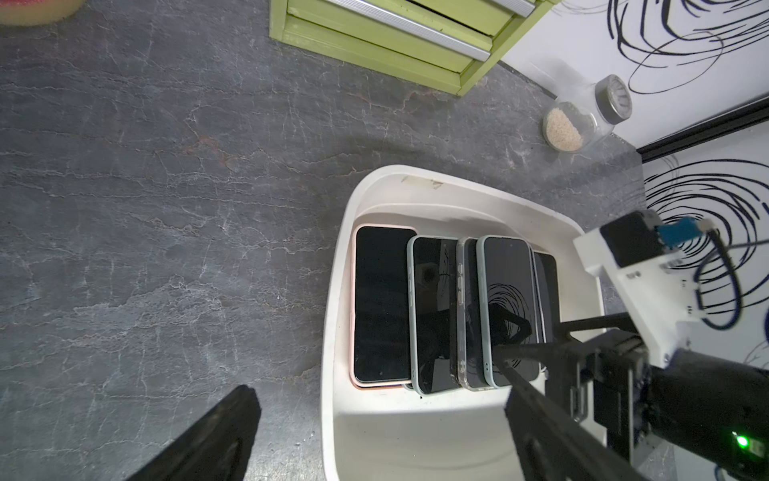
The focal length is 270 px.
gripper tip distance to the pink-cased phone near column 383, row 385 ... 7 in
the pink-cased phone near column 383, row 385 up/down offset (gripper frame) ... 6 in down
